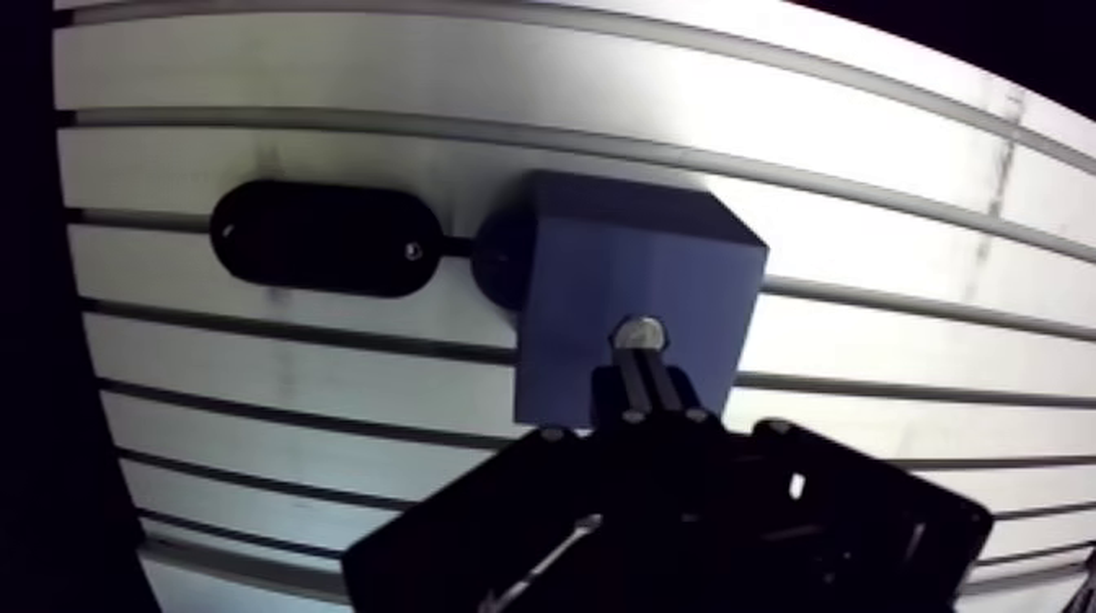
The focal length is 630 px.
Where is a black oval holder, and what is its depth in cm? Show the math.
Location: (318, 238)
Opposite edges: (324, 290), (335, 184)
Size in the image = √((335 - 324)² + (290 - 184)²) = 107 px
Real size ≈ 4.4 cm
Depth = focal length · real size / size in the image = 630 · 4.4 / 107 = 25.9 cm
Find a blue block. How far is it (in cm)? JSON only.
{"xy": [628, 261], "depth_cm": 19.0}
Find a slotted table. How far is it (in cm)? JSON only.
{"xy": [897, 351], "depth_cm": 28.1}
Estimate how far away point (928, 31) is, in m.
0.214
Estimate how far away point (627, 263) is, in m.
0.190
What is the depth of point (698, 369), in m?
0.205
